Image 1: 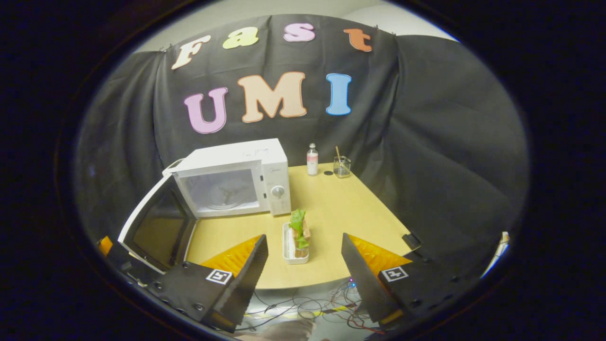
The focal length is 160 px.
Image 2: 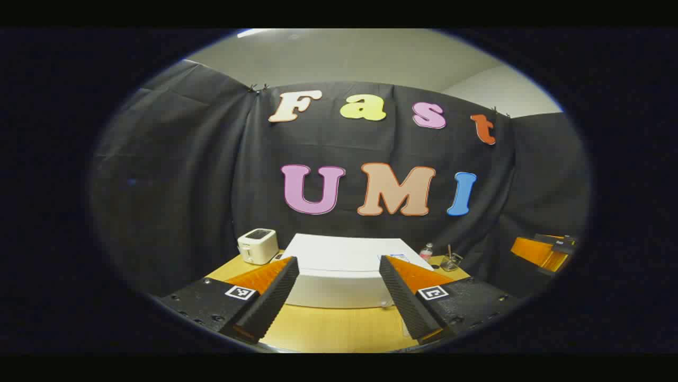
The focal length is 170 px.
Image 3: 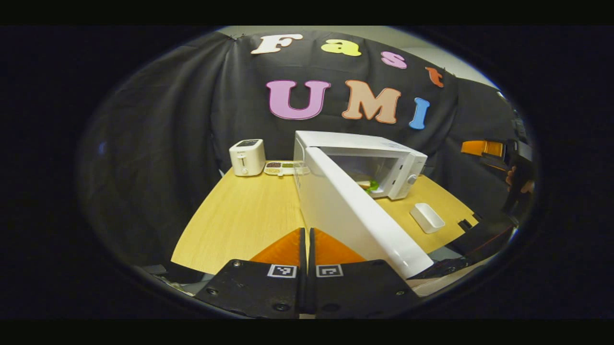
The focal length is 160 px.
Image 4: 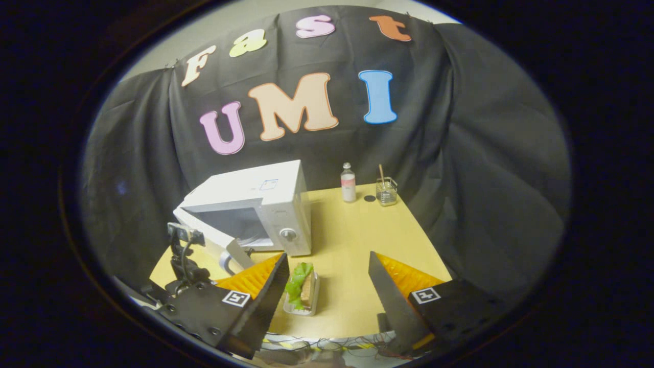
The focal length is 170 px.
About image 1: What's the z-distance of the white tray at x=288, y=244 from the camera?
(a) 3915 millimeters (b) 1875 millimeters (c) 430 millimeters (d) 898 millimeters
(c)
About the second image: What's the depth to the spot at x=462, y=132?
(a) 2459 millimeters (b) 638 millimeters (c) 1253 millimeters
(b)
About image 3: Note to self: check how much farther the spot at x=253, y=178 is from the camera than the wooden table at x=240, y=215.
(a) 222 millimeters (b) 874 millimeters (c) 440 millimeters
(a)
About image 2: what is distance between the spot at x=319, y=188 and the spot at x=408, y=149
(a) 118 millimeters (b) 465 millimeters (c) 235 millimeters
(b)
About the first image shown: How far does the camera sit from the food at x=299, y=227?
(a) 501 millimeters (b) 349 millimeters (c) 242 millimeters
(b)
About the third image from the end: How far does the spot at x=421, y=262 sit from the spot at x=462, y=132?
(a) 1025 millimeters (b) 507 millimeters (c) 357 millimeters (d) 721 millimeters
(d)
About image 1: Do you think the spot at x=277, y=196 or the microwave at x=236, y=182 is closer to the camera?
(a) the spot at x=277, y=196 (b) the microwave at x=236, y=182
(a)
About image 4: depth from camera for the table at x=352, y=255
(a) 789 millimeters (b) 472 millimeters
(b)
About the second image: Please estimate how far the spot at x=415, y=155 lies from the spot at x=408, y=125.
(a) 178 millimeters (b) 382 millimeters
(a)
